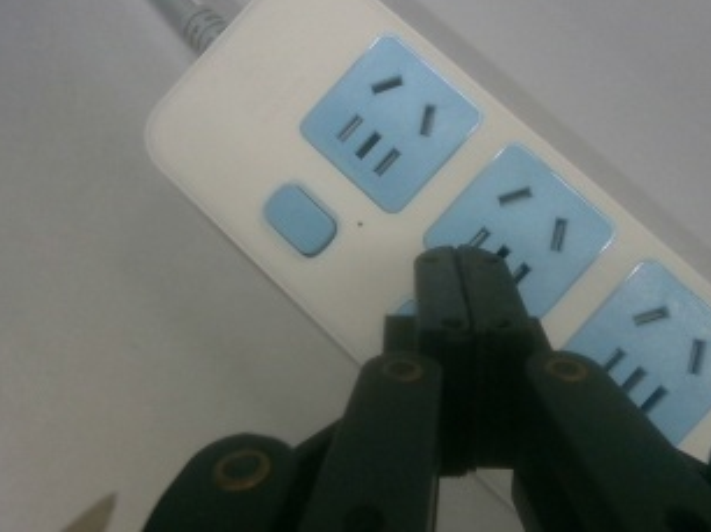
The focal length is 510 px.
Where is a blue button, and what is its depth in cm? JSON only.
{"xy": [296, 214], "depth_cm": 12.5}
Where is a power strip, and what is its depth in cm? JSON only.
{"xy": [354, 161], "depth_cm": 12.6}
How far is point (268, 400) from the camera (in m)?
0.154
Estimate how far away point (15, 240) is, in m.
0.163
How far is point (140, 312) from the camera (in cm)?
15.9
